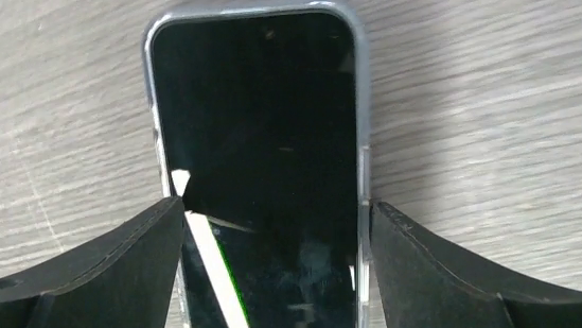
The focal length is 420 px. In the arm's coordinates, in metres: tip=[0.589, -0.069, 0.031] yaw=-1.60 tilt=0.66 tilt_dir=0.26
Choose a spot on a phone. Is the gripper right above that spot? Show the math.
Phone: pixel (260, 148)
Spot straight below the gripper: (273, 209)
Gap right in the picture ≈ -0.004 m
Gap up in the picture ≈ 0.023 m
Picture right, in the arm's axes = (cos(yaw), sin(yaw)) = (cos(-1.60), sin(-1.60)) = (-0.029, -1.000)
Picture up, in the arm's axes = (-sin(yaw), cos(yaw)) = (1.000, -0.029)
Move = gap right · picture right + gap up · picture up = -0.004 · (-0.029, -1.000) + 0.023 · (1.000, -0.029) = (0.023, 0.003) m
Goal = tip + move = (0.589, -0.069) + (0.023, 0.003) = (0.612, -0.066) m
Distance to move = √(0.023² + 0.003²) = 0.023 m
Lined up (within 0.02 m)? 0.023 ≥ 0.02, so no
